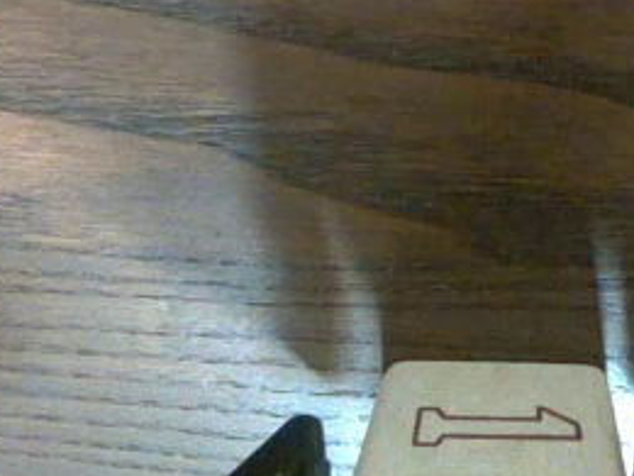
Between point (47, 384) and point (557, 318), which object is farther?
point (47, 384)

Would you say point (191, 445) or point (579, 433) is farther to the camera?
point (191, 445)

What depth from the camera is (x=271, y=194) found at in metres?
0.102

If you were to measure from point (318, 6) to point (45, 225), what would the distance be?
46 millimetres

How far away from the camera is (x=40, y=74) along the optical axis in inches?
4.06

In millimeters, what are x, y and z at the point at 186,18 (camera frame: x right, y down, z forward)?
(-15, -26, 96)

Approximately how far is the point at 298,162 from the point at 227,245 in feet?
0.049

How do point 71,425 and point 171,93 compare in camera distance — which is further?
point 71,425

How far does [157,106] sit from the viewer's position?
101mm

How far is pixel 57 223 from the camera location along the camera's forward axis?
0.362ft

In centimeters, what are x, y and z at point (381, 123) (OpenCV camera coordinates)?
(0.8, -1.4, 9.5)

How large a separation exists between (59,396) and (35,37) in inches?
1.95

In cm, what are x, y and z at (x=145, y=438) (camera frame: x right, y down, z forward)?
(-2.3, 2.8, 12.0)

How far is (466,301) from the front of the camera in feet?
0.332

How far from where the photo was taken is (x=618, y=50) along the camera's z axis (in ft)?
0.281

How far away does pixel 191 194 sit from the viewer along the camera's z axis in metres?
0.105

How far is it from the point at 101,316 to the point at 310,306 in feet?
0.094

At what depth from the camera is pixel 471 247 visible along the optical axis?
0.323 feet

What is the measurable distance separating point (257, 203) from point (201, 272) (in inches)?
0.50

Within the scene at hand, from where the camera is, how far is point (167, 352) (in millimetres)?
114
